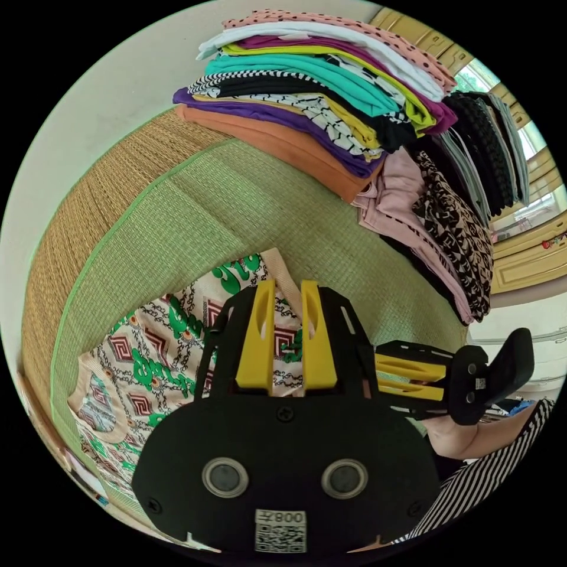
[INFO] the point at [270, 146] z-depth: 23.6 centimeters
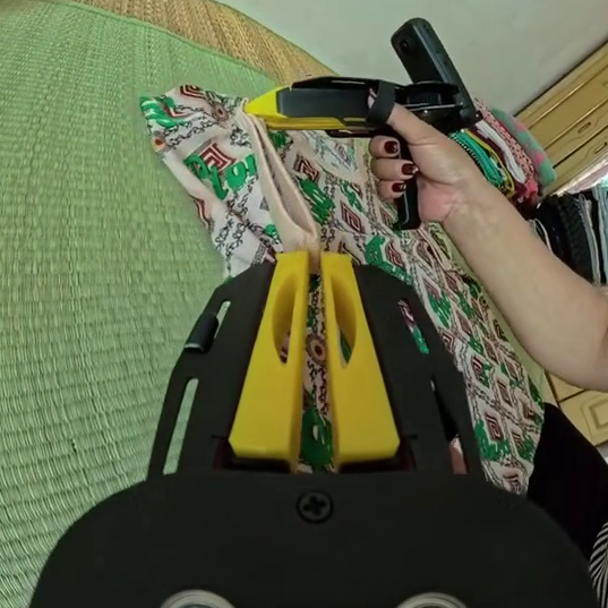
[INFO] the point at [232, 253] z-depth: 25.7 centimeters
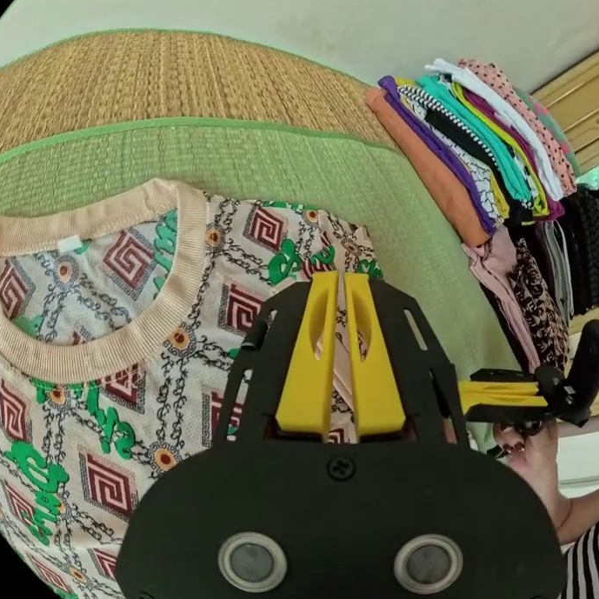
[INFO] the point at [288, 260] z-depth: 24.7 centimeters
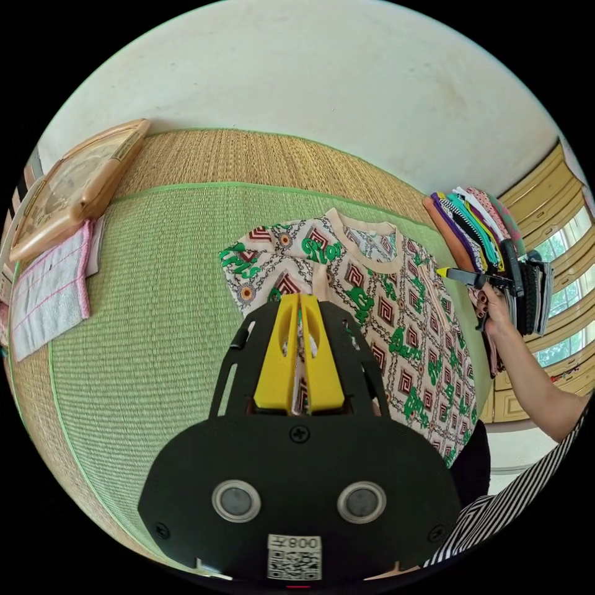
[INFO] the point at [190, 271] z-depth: 21.5 centimeters
